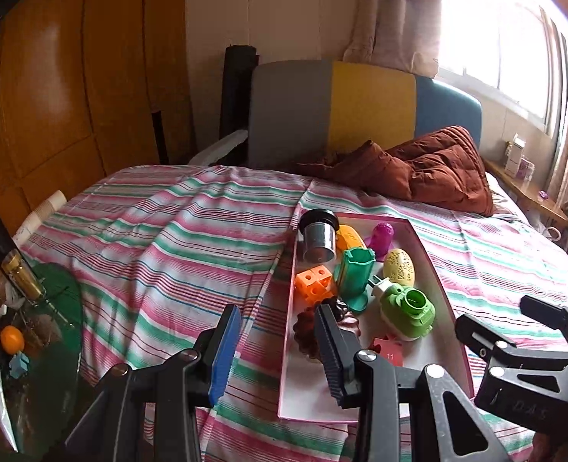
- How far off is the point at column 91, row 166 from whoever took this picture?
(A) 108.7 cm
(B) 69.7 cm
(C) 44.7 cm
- (B)
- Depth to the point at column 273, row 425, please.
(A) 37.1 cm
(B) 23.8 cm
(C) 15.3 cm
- (C)
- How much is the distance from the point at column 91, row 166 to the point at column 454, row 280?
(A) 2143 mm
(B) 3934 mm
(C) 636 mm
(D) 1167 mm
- (D)
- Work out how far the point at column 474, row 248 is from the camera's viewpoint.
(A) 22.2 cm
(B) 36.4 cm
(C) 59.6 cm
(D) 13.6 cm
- (B)
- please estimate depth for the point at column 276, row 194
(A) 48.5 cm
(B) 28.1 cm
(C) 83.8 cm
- (A)
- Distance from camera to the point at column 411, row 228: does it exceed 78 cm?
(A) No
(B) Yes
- (A)
